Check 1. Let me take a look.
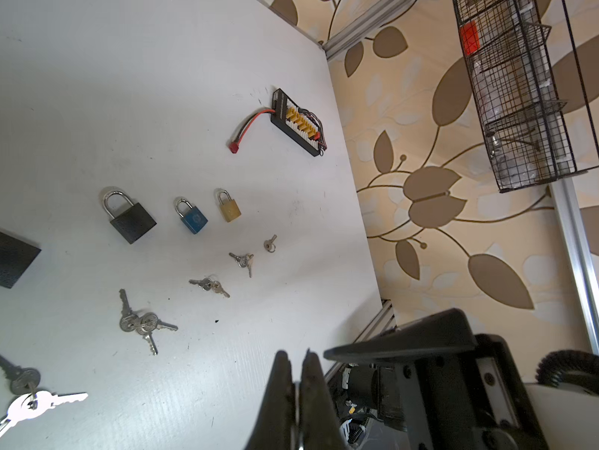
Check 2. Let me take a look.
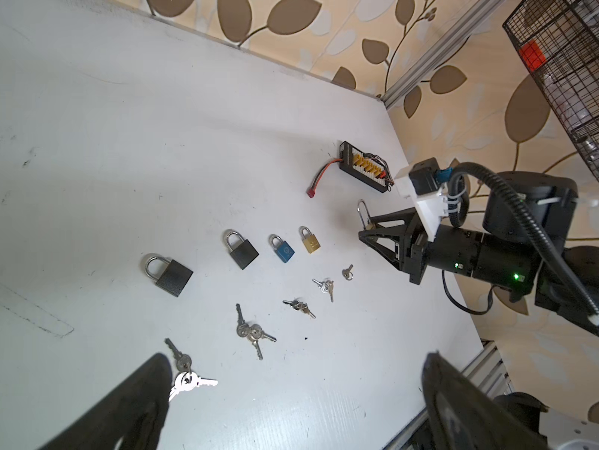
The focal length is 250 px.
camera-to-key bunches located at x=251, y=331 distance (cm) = 32.6
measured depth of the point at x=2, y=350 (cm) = 21.3
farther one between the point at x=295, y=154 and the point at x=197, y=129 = point at x=295, y=154
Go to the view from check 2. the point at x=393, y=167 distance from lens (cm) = 68.6
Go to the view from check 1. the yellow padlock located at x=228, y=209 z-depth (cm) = 35.6
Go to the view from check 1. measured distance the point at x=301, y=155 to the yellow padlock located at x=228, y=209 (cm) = 23.5
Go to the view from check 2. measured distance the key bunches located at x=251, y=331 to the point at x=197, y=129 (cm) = 29.3
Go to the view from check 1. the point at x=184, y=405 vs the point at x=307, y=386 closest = point at x=307, y=386
